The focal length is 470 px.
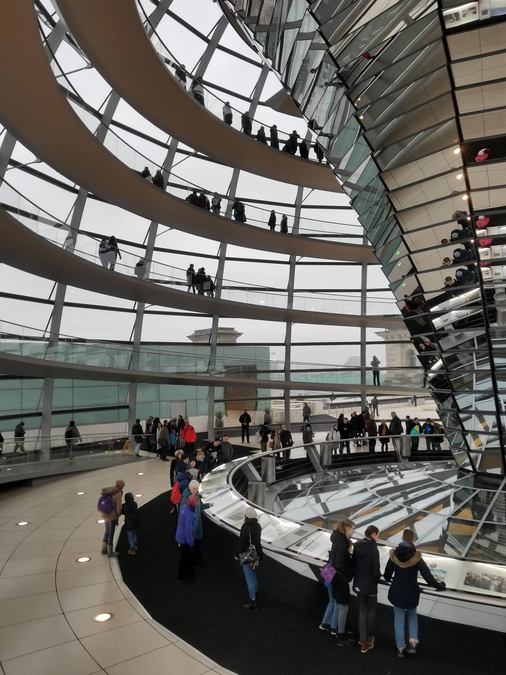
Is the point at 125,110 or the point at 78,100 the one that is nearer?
the point at 78,100

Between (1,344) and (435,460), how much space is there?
15644 mm

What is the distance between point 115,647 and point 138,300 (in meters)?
18.8

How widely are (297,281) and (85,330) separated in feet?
43.2

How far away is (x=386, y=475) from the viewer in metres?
14.4

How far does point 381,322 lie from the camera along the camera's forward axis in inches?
1088

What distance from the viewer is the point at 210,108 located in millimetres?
21234

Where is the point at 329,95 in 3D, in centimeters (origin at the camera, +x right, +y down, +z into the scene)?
(167, -530, 1033)

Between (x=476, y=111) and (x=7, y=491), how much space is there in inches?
619

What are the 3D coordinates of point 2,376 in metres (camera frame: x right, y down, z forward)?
(-10.15, 1.58, 19.11)

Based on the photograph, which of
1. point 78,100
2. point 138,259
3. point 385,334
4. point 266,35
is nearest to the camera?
point 266,35

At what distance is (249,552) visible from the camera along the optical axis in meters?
6.75

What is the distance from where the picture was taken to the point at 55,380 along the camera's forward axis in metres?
21.8

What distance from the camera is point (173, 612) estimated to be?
6.70 m

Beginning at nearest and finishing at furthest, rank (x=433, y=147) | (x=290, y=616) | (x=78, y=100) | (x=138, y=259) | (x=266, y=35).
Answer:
(x=290, y=616) → (x=433, y=147) → (x=266, y=35) → (x=78, y=100) → (x=138, y=259)

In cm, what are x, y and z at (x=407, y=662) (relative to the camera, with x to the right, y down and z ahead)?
(175, 368, 535)

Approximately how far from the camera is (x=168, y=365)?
866 inches

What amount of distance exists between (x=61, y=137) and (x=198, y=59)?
39.2 feet

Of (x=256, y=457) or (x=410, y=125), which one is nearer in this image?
(x=410, y=125)

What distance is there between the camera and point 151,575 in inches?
318

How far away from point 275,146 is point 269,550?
2036 cm

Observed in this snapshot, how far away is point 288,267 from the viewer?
2898 cm

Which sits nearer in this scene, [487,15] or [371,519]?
[487,15]
